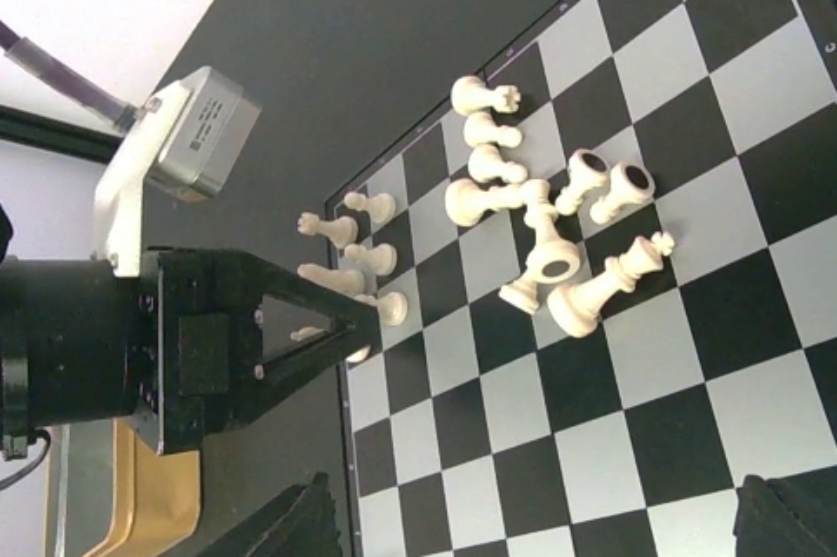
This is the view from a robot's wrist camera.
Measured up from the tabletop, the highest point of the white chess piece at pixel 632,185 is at 3.0 cm.
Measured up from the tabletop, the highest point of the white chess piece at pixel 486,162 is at 3.0 cm.
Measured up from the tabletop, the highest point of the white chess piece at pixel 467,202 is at 3.4 cm.
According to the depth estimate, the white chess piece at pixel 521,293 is 24.9 cm from the camera.
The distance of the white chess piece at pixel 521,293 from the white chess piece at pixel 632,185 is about 5.8 cm.
